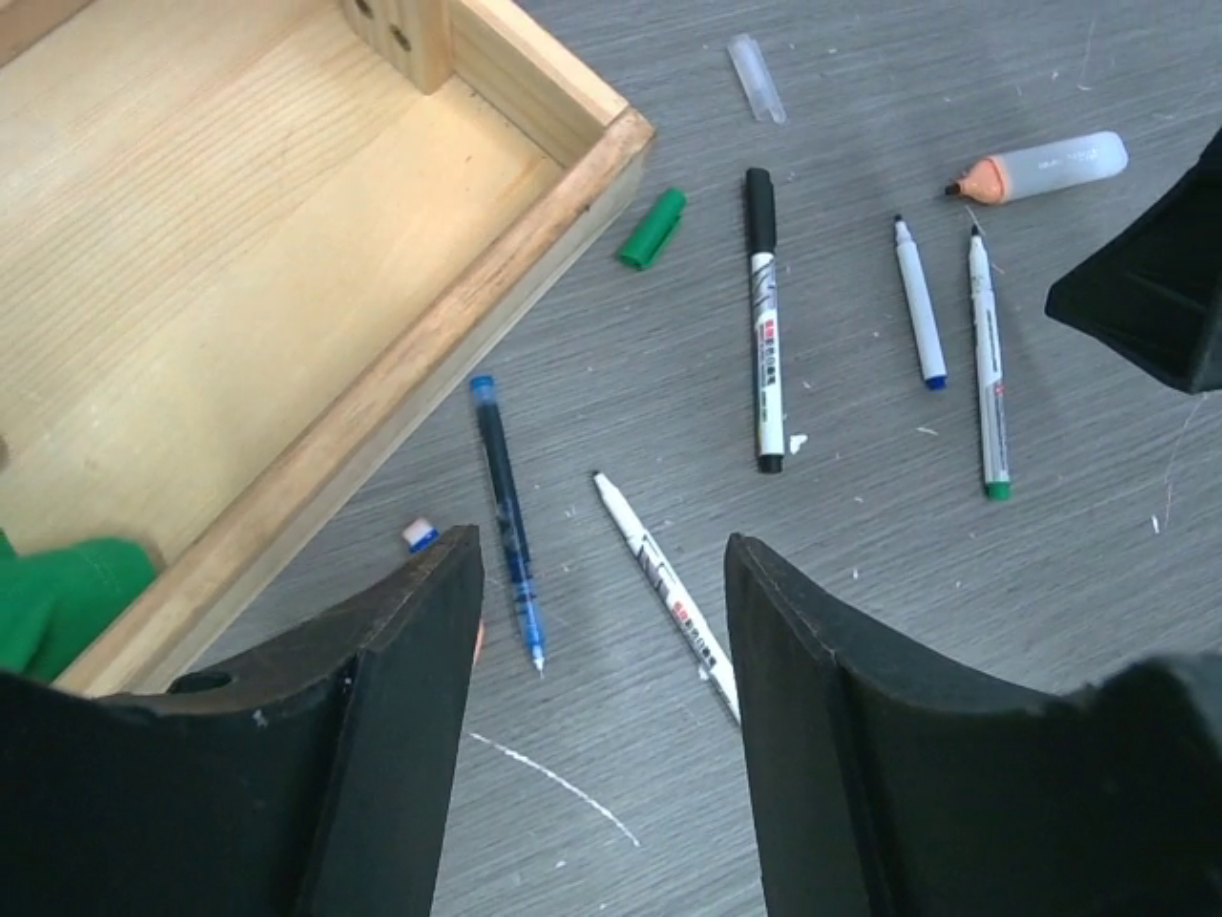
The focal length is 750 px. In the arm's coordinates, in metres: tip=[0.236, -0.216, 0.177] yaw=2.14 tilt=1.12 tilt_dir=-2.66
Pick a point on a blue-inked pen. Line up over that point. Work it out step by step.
Blue-inked pen: at (506, 518)
Spot straight below the gripper: (533, 591)
Gap right in the picture ≈ -0.012 m
Gap up in the picture ≈ 0.028 m
Picture right, in the arm's axes = (cos(yaw), sin(yaw)) = (cos(2.14), sin(2.14)) = (-0.539, 0.842)
Picture up, in the arm's axes = (-sin(yaw), cos(yaw)) = (-0.842, -0.539)
Move = gap right × picture right + gap up × picture up = -0.012 × (-0.539, 0.842) + 0.028 × (-0.842, -0.539) = (-0.017, -0.025) m
New position = tip + move = (0.236, -0.216) + (-0.017, -0.025) = (0.219, -0.241) m
Distance to move = √((-0.017)² + (-0.025)²) = 0.030 m
Lined up already (within 0.02 m)? 0.030 ≥ 0.02, so no
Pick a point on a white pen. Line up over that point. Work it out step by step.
White pen: at (667, 598)
Spot straight below the gripper: (533, 591)
Gap right in the picture ≈ 0.054 m
Gap up in the picture ≈ -0.003 m
Picture right, in the arm's axes = (cos(yaw), sin(yaw)) = (cos(2.14), sin(2.14)) = (-0.539, 0.842)
Picture up, in the arm's axes = (-sin(yaw), cos(yaw)) = (-0.842, -0.539)
Move = gap right × picture right + gap up × picture up = 0.054 × (-0.539, 0.842) + (-0.003) × (-0.842, -0.539) = (-0.027, 0.047) m
New position = tip + move = (0.236, -0.216) + (-0.027, 0.047) = (0.209, -0.169) m
Distance to move = √((-0.027)² + 0.047²) = 0.054 m
Lined up already (within 0.02 m)? 0.054 ≥ 0.02, so no
